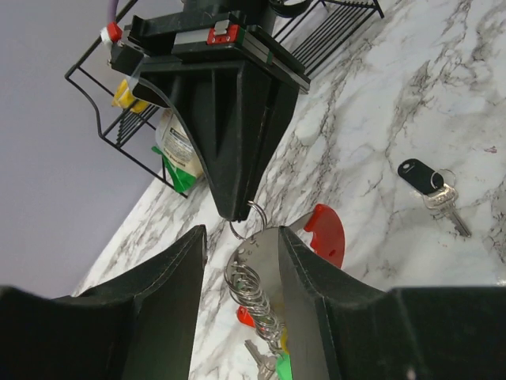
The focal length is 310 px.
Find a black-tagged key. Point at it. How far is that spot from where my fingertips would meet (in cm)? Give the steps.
Where the fingertips would meet: at (241, 233), depth ≈ 14.9 cm
Black-tagged key: at (412, 170), depth ≈ 28.6 cm
Ahead = object depth - fingertip depth = 28.6 - 14.9 = 13.7 cm
Right of the fingertips ≈ 15.3 cm
Down from the fingertips ≈ -4.0 cm
Straight-line distance = √(ahead² + right² + down²) = √(13.7² + 15.3² + (-4.0)²) = 20.9 cm
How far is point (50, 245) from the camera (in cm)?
60.8
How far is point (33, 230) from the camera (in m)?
0.587
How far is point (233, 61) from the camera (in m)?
0.152
